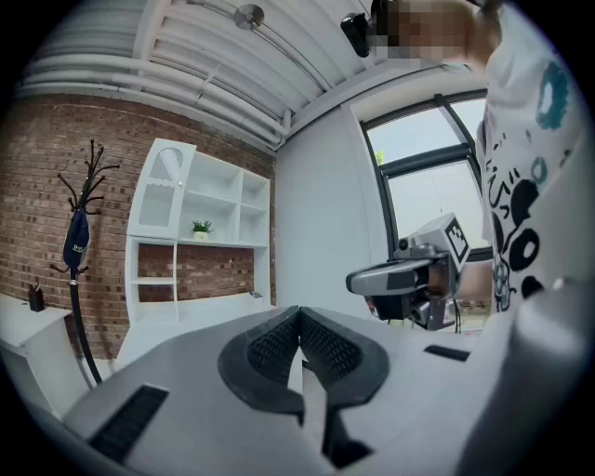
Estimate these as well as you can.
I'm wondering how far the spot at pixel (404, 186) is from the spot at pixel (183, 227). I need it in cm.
around 187.2 cm
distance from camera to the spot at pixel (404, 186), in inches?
around 40.9 in
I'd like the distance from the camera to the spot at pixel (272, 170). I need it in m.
around 1.786 m
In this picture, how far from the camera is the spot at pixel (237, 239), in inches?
around 39.5 in
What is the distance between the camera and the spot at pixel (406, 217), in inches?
around 40.2 in
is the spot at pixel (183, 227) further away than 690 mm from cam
yes
